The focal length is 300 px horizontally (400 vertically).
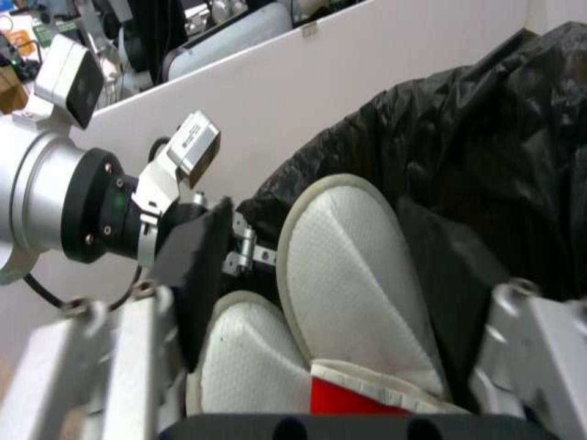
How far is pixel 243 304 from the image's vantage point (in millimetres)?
211

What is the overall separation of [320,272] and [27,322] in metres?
0.807

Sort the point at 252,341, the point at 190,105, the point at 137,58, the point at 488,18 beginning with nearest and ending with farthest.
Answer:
the point at 252,341, the point at 190,105, the point at 488,18, the point at 137,58

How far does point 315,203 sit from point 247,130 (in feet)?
1.960

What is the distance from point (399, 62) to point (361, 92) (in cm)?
14.6

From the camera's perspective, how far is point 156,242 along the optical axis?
216 mm

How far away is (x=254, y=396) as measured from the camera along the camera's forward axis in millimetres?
187

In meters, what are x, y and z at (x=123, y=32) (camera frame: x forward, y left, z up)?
(2.285, 1.321, 1.078)

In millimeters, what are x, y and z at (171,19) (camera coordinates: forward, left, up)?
(1881, 780, 948)

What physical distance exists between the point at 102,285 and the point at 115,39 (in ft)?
7.415

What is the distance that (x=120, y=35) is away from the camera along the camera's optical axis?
2.325 m

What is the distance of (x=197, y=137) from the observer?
250 mm

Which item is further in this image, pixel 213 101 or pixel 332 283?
pixel 213 101

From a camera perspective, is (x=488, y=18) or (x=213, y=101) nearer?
(x=213, y=101)

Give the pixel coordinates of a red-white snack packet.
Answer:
(361, 400)

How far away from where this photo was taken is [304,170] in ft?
0.826

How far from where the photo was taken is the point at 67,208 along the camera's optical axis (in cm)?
20.0

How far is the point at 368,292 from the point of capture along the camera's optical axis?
0.195 meters
